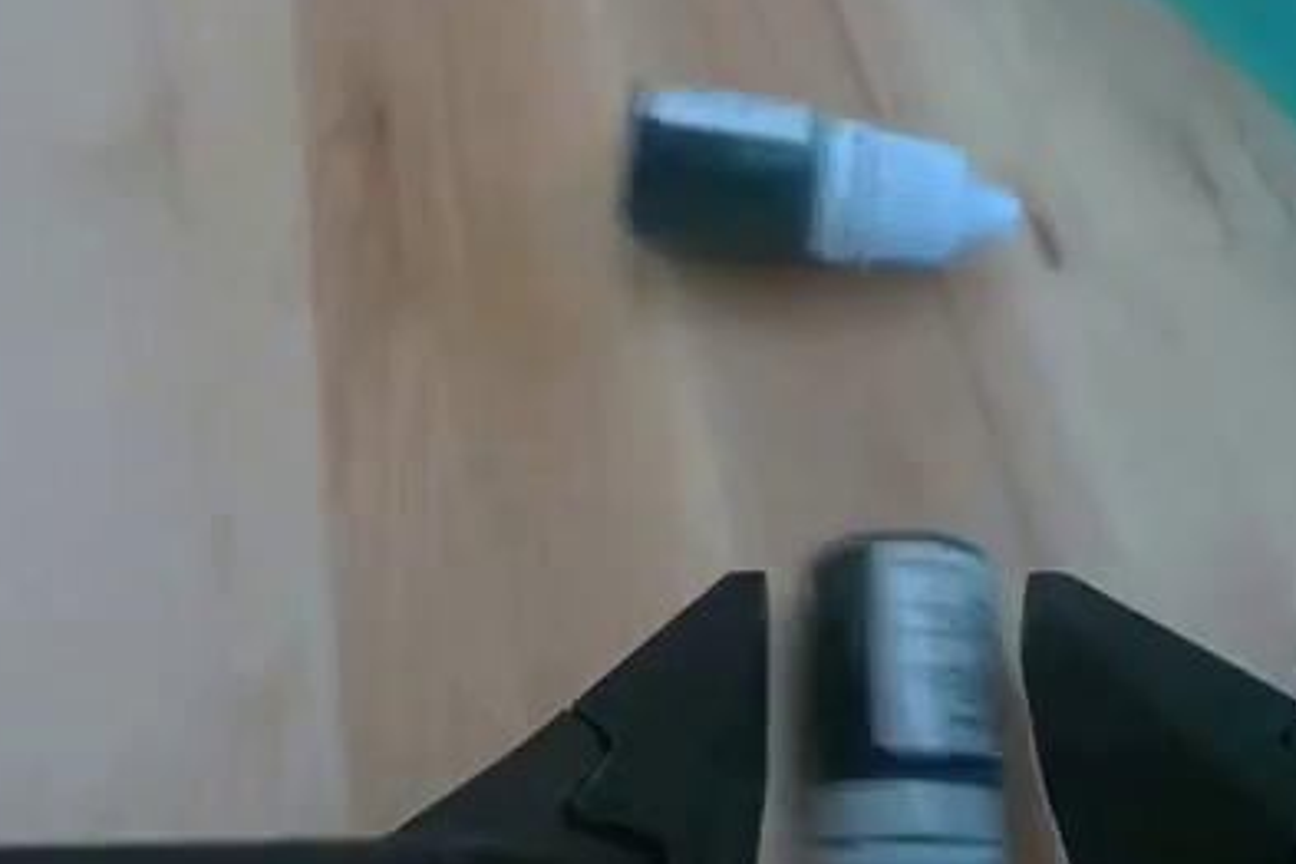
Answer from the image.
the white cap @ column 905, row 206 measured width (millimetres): 16
